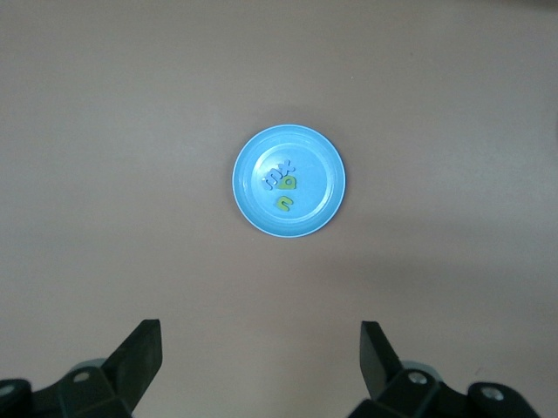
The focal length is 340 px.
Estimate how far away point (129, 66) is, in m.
0.612
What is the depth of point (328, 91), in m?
0.600
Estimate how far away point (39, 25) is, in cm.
61.2
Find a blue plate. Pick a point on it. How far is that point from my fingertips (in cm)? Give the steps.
Where the fingertips would meet: at (260, 340), depth ≈ 16.4 cm
Blue plate: at (317, 157), depth ≈ 60.6 cm
Forward = object depth − fingertip depth = 60.6 − 16.4 = 44.2 cm
Right of the fingertips ≈ 7.5 cm
Down from the fingertips ≈ -16.2 cm
Straight-line distance = √(forward² + right² + down²) = √(44.2² + 7.5² + (-16.2)²) = 47.7 cm
